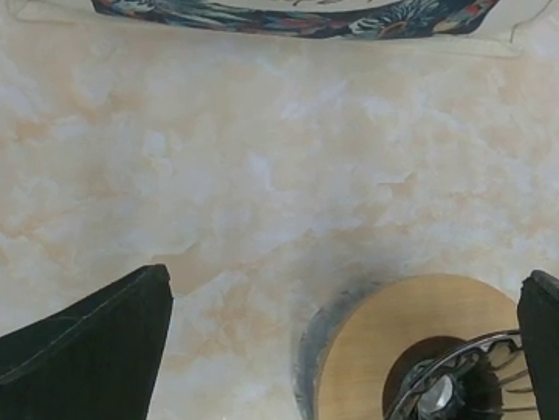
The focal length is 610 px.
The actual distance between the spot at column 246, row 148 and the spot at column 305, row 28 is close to 4 inches.
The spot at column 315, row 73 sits 16 inches from the camera.
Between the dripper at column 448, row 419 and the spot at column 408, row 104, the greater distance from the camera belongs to the spot at column 408, row 104.
